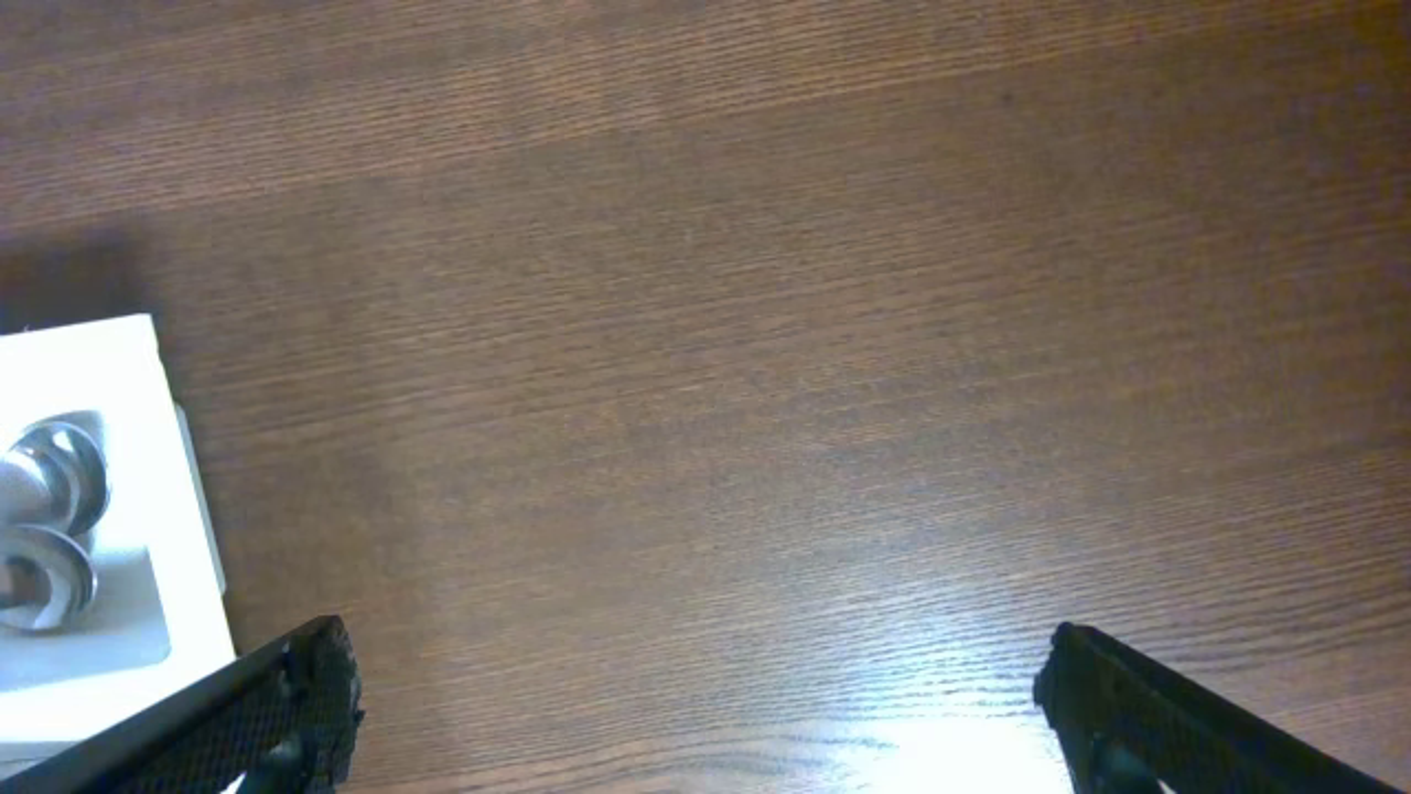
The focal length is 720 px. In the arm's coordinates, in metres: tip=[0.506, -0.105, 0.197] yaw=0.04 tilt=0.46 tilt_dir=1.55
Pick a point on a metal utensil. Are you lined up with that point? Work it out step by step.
Metal utensil: pixel (47, 570)
Spot straight below the gripper: (686, 493)
Offset right in the picture: about -0.224 m
Offset up in the picture: about -0.024 m
Picture right, in the arm's axes = (cos(yaw), sin(yaw)) = (cos(0.04), sin(0.04)) = (0.999, 0.040)
Picture up, in the arm's axes = (-sin(yaw), cos(yaw)) = (-0.040, 0.999)
Move = offset right * picture right + offset up * picture up = -0.224 * (0.999, 0.040) + (-0.024) * (-0.040, 0.999) = (-0.223, -0.033) m
Goal = tip + move = (0.506, -0.105) + (-0.223, -0.033) = (0.283, -0.138) m
Distance to move = sqrt((-0.223)^2 + (-0.033)^2) = 0.225 m
Lined up (within 0.02 m)? 0.225 >= 0.02, so no
